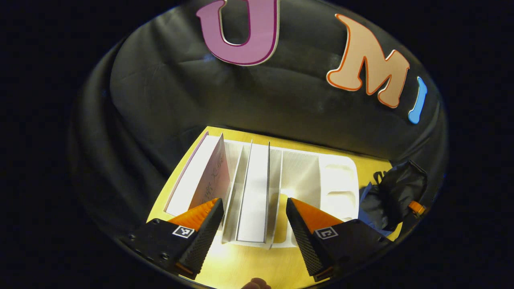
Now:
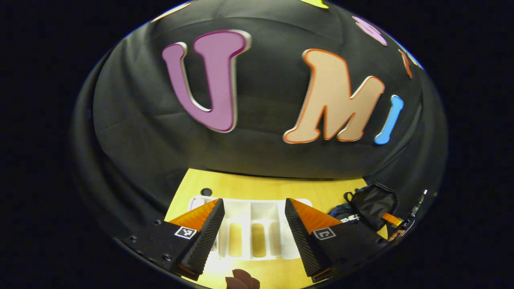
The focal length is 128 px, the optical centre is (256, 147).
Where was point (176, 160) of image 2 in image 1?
[193, 115]
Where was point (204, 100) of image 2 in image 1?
[237, 39]
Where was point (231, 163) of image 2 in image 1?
[257, 117]
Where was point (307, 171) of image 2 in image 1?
[342, 137]
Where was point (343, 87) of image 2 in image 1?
[377, 48]
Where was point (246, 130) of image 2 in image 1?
[282, 69]
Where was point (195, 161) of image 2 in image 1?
[215, 117]
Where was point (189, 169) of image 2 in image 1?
[207, 127]
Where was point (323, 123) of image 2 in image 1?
[365, 74]
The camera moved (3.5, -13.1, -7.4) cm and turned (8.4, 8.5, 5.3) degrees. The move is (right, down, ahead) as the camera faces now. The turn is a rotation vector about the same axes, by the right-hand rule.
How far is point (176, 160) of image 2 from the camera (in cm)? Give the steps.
In image 1: (193, 115)
Lens distortion: too large to triangulate
Depth by eye ≈ 54.8 cm
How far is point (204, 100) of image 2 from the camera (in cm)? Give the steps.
In image 1: (237, 39)
Lens distortion: too large to triangulate
Depth by eye ≈ 32.5 cm
